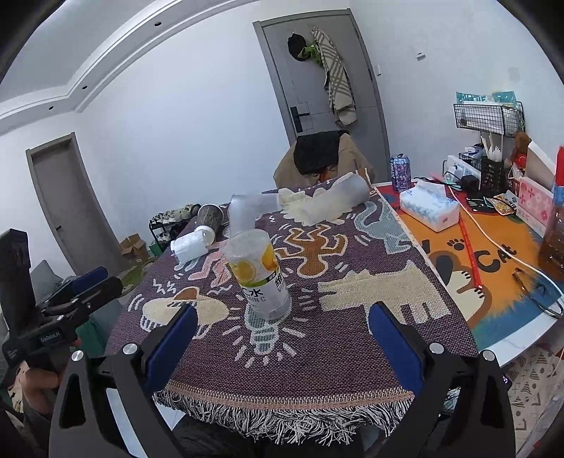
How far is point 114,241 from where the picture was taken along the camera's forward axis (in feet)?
7.610

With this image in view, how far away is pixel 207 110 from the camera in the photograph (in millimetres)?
1653

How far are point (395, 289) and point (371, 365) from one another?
5.22 inches

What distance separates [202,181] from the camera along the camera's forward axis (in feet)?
6.650

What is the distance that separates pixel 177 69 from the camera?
141.4cm

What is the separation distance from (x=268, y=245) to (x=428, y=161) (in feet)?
4.458

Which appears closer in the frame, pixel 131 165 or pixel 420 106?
pixel 420 106

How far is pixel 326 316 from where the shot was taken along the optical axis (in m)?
0.302

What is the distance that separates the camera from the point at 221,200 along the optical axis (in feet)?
6.991

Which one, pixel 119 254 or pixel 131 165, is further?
pixel 119 254

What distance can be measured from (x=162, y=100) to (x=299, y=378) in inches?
94.66

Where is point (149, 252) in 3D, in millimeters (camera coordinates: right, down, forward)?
(-1789, 141, 2527)

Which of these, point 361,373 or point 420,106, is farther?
point 420,106

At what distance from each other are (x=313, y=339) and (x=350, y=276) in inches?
5.22

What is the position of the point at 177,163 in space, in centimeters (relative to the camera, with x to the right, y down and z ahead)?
(-106.5, -79.8, 193.0)

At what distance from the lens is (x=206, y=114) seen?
1.678 meters

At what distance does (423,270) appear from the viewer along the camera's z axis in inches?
11.88

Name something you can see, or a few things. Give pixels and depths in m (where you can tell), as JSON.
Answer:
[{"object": "tissue box", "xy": [428, 208], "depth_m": 0.392}, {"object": "can", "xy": [400, 173], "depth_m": 0.557}, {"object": "lemon-slice label", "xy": [259, 277], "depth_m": 0.272}, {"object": "orange mat", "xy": [494, 260]}]
